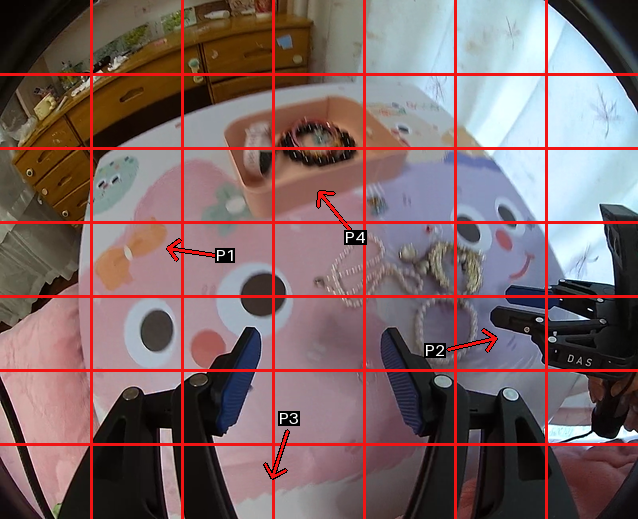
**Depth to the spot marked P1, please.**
It's 0.224 m away.

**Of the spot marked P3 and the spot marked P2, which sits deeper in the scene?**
The spot marked P2 is the farther one.

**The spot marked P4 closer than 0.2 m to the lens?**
No

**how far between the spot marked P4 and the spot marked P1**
approx 0.170 m

